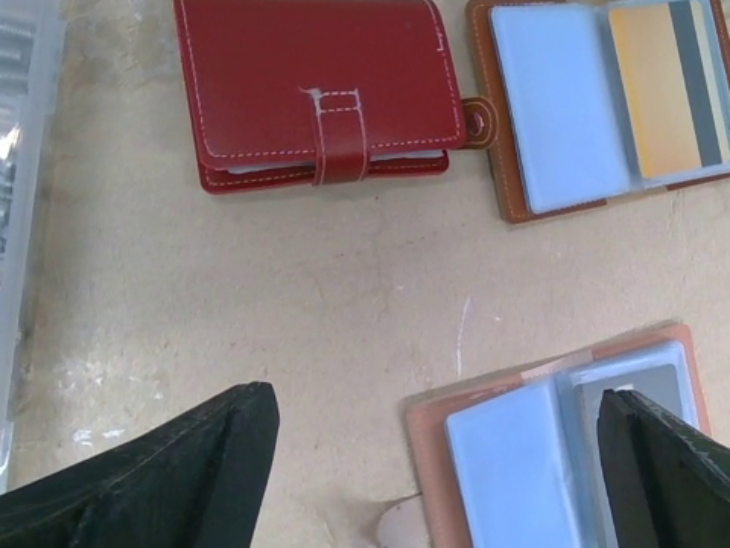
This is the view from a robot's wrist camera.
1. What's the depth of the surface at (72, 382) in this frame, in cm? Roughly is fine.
27 cm
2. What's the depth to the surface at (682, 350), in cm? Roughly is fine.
31 cm
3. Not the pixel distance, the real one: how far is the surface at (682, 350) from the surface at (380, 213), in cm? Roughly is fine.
16 cm
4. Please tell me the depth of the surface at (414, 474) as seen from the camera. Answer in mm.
294 mm
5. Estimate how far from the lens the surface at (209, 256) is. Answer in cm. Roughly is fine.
28 cm
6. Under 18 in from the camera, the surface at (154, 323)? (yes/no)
yes
